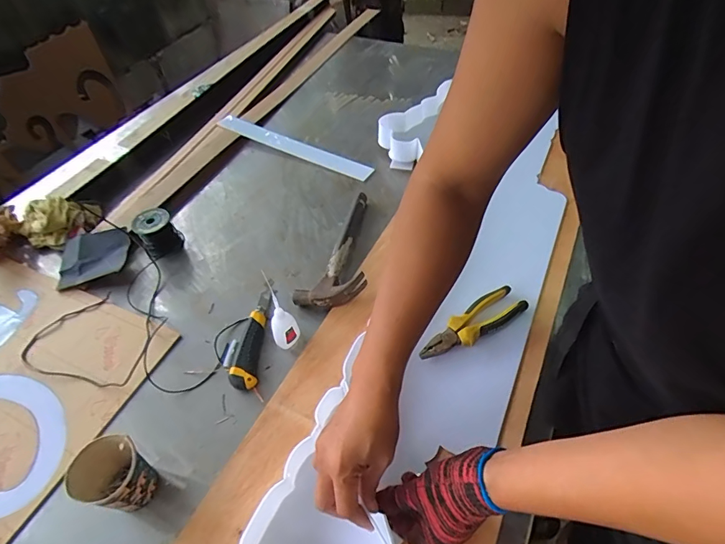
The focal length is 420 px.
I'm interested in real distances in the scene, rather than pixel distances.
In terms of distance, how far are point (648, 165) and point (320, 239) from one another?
64.9cm

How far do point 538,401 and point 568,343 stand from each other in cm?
11.0

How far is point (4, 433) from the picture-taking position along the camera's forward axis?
61.3 cm

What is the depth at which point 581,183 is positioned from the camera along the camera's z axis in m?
0.327

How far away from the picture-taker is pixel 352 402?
44.2cm

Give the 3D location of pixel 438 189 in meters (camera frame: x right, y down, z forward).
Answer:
(0.076, -0.083, 0.427)

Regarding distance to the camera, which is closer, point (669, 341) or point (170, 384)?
point (669, 341)

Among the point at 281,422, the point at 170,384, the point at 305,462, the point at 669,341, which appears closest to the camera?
the point at 669,341

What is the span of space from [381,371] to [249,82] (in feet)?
3.702

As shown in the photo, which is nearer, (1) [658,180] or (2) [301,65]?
(1) [658,180]

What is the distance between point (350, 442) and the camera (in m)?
0.419

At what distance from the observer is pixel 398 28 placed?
7.666ft

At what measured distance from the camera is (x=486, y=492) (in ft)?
1.282

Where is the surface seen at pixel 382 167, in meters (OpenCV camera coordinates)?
(0.046, -0.247, 0.996)

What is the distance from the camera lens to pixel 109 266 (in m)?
0.802

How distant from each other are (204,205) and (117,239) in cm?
18.8

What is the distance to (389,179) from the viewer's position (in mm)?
970

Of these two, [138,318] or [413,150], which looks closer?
[138,318]

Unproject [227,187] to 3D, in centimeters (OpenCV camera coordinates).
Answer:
(-30.9, -19.4, 97.2)

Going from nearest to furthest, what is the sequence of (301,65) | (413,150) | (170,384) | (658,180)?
(658,180), (170,384), (413,150), (301,65)

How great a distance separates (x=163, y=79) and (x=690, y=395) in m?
2.584

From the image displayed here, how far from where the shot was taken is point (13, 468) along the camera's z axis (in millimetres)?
583

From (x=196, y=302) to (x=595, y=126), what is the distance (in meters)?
0.672
